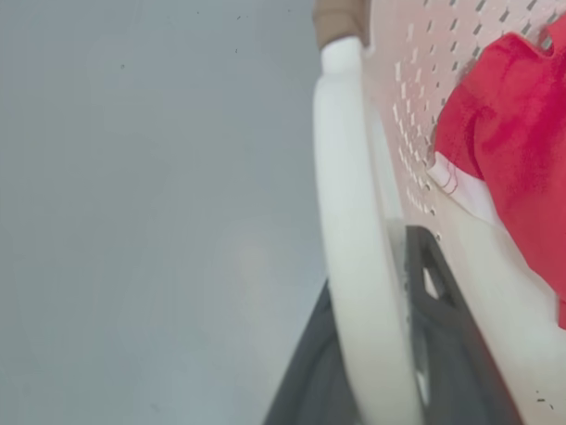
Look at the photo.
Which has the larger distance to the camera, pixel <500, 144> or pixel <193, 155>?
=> pixel <193, 155>
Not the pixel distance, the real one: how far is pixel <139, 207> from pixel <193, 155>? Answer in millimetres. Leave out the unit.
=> 54
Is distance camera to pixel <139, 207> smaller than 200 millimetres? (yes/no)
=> No
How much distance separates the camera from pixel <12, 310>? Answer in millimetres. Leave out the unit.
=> 411
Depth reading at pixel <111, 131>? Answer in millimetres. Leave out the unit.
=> 391
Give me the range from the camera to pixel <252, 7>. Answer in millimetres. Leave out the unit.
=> 366
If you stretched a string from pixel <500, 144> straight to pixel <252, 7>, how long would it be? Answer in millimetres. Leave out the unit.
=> 259
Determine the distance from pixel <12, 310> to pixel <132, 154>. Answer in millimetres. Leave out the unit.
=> 158
